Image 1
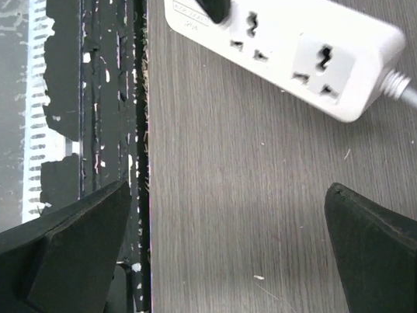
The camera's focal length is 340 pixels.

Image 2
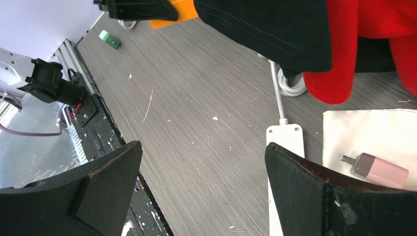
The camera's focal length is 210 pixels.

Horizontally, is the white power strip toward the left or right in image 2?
right
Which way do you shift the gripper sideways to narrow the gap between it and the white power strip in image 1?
right
